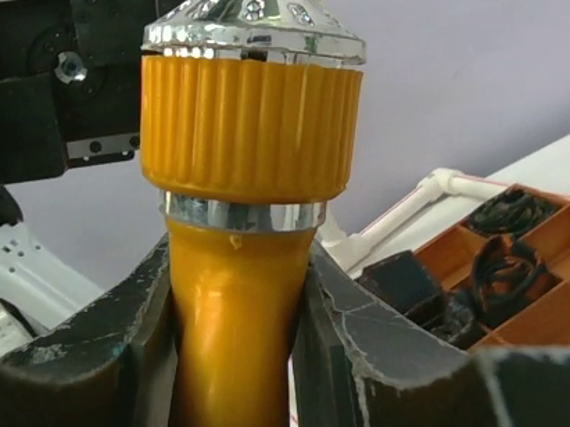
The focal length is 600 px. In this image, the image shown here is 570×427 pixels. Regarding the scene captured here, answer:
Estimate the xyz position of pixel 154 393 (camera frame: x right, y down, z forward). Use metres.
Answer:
(-0.018, 0.025, 0.085)

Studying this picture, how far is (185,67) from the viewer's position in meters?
0.092

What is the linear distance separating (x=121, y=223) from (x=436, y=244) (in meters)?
0.434

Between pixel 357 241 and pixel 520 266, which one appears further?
pixel 357 241

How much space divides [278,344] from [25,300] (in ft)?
1.714

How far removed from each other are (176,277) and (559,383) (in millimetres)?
79

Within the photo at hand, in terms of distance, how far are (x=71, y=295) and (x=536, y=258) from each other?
0.430 meters

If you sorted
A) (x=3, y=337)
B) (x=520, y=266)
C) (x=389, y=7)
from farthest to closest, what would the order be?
1. (x=3, y=337)
2. (x=389, y=7)
3. (x=520, y=266)

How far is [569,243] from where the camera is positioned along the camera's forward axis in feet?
2.058

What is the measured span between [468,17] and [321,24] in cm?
76.3

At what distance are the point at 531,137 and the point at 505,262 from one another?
0.356 m

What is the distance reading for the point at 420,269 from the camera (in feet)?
2.007

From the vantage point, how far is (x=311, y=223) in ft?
0.342

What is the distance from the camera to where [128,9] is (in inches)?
10.58

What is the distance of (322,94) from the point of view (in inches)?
3.72

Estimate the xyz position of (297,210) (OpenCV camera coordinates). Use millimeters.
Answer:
(2, -1, 100)

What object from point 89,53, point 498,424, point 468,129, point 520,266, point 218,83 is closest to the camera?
point 498,424

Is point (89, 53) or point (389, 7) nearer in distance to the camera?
point (89, 53)

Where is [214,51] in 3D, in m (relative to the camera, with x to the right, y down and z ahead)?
(-0.011, -0.025, 0.090)

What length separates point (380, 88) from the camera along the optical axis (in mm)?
810

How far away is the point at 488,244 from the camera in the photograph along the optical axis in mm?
589

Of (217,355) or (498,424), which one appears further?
(217,355)

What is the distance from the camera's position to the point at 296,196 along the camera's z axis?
0.317ft
